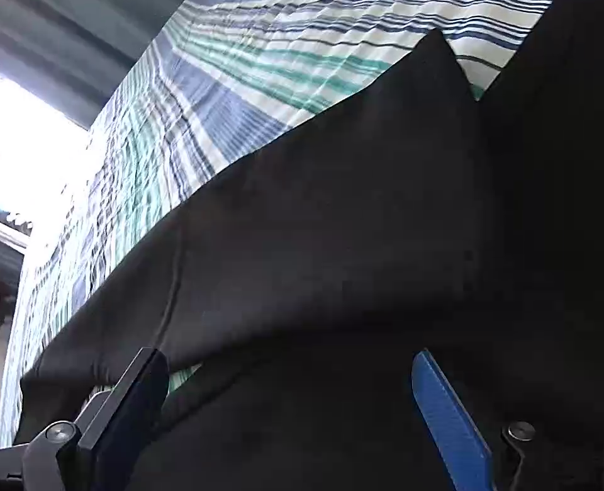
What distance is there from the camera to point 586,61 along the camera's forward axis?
9.3cm

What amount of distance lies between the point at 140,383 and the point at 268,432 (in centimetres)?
7.9

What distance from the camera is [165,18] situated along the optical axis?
1.775 metres

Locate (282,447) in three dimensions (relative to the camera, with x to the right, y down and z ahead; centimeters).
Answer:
(-0.7, 8.2, 14.2)

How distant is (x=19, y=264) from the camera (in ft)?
7.299

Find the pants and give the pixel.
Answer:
(345,227)

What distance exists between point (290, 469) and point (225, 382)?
0.198 feet

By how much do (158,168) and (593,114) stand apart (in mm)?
478

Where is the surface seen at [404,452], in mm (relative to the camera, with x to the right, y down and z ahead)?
(34, 68, 111)

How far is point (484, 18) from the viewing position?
157mm

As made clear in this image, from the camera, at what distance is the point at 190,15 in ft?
3.332

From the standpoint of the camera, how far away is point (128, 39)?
180.8 centimetres

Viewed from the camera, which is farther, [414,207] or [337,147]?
[337,147]

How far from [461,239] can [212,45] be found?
633mm

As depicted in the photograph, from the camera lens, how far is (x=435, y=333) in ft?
0.396

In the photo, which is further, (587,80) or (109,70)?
(109,70)

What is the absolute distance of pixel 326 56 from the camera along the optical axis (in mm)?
272

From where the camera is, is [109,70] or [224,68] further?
[109,70]
